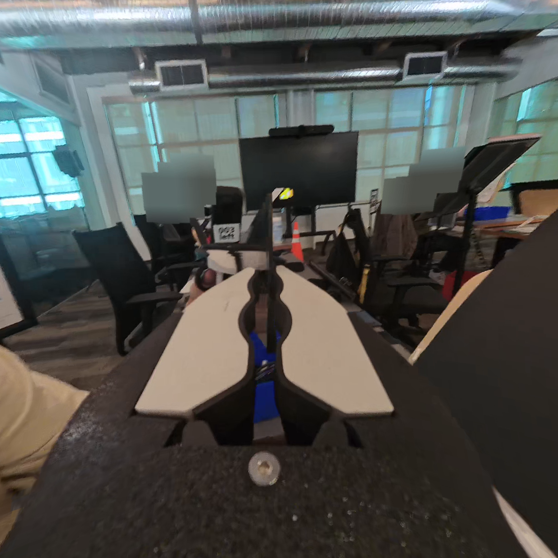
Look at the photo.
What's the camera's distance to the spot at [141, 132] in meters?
Approx. 4.63 m.
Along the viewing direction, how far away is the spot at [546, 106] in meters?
Approx. 5.35 m.
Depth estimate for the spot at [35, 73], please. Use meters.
Approx. 3.23 m.
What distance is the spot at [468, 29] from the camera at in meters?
Approx. 3.28 m.
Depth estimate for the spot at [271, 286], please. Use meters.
Approx. 0.13 m.
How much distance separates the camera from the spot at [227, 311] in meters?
Approx. 0.09 m.
